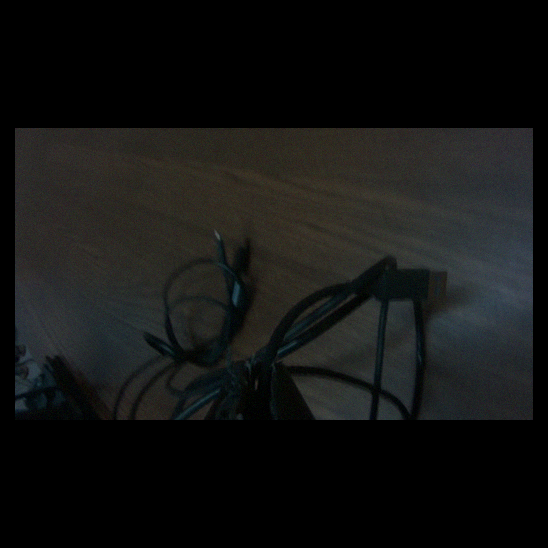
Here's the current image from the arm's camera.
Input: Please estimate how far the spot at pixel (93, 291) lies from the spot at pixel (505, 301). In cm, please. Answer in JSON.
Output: {"answer_cm": 51.9}
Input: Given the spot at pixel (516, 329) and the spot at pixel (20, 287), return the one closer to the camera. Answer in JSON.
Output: {"answer": "spot at pixel (516, 329)"}
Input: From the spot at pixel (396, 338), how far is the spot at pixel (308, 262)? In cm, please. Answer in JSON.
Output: {"answer_cm": 9.0}
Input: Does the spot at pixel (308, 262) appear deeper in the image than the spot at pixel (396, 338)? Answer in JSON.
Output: {"answer": true}
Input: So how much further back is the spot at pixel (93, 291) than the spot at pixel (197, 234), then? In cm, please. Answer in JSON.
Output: {"answer_cm": 13.4}
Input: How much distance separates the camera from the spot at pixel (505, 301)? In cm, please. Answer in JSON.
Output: {"answer_cm": 18.1}
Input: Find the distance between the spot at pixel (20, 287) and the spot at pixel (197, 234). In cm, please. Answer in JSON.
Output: {"answer_cm": 62.7}
